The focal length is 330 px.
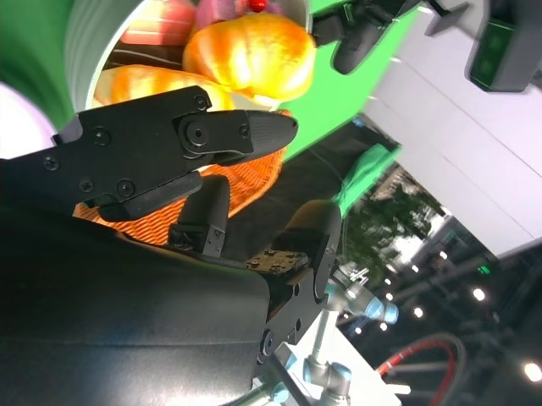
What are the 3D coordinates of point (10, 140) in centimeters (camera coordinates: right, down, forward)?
(-21.7, -5.0, 26.5)

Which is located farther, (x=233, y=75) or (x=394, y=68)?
(x=394, y=68)

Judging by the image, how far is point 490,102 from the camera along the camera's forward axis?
1.91 m

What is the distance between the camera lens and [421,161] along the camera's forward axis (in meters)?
2.42

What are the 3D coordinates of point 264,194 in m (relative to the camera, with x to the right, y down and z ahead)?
(-0.037, -0.024, 1.064)

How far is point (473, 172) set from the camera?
219.1 cm

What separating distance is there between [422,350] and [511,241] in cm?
307.5

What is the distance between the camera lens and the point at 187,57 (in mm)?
258

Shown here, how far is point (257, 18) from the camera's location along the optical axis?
0.25 m

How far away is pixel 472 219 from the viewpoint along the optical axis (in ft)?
7.79

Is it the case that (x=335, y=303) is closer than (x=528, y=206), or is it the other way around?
(x=335, y=303)

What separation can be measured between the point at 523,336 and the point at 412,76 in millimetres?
3224

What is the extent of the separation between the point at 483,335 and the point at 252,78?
4.86 meters

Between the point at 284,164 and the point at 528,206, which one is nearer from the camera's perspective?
the point at 284,164

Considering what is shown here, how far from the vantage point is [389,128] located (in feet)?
8.15

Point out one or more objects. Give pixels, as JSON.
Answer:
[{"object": "rounded glossy black shell", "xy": [128, 331]}]

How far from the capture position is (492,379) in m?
3.45

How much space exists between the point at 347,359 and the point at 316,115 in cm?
156.9
